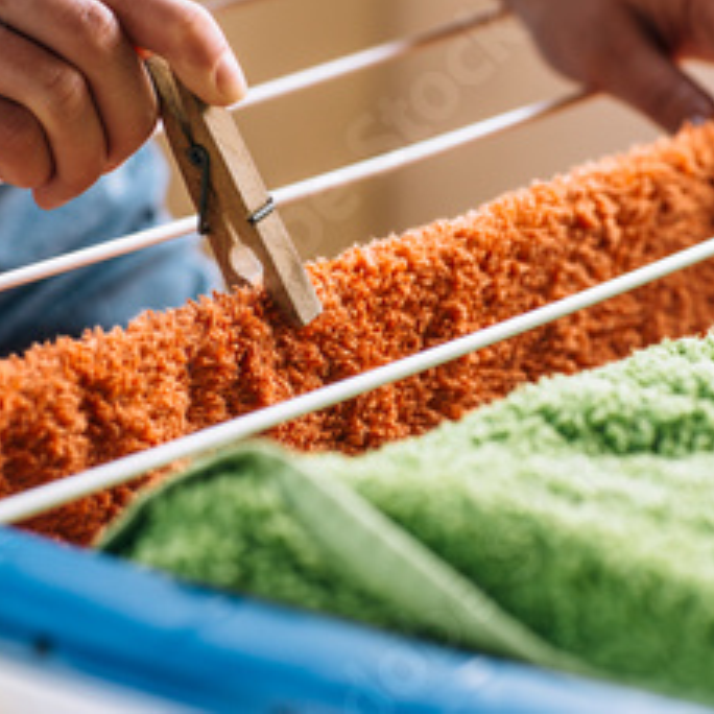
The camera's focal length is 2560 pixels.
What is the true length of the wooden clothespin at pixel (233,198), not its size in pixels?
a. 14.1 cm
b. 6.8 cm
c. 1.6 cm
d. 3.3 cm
b. 6.8 cm
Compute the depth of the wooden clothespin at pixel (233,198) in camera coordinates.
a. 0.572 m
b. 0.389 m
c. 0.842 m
a. 0.572 m
